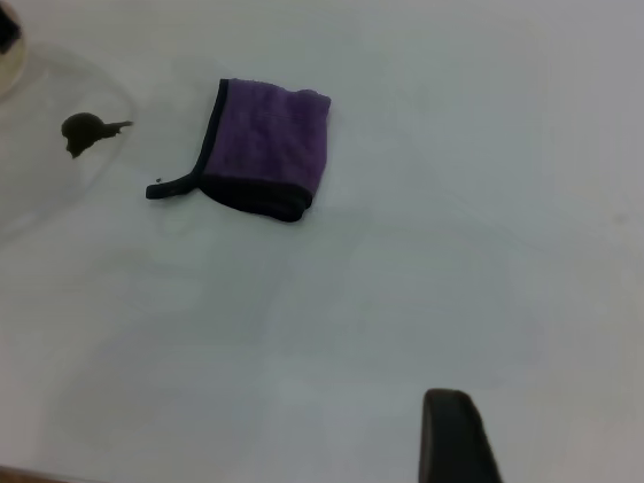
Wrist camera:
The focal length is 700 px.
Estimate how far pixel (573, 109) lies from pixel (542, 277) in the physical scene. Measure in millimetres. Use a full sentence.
The actual distance between pixel (542, 277) and pixel (573, 109) is close to 166 millimetres.
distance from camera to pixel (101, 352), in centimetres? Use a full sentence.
From the viewpoint of this photo, pixel (101, 352) is 50.4 centimetres away.
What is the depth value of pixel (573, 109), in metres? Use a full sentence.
Pixel (573, 109) sits 0.608 metres from the camera.
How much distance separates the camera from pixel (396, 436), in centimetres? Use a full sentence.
Pixel (396, 436) is at a depth of 47.5 centimetres.
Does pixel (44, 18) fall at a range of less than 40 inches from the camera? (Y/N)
Y
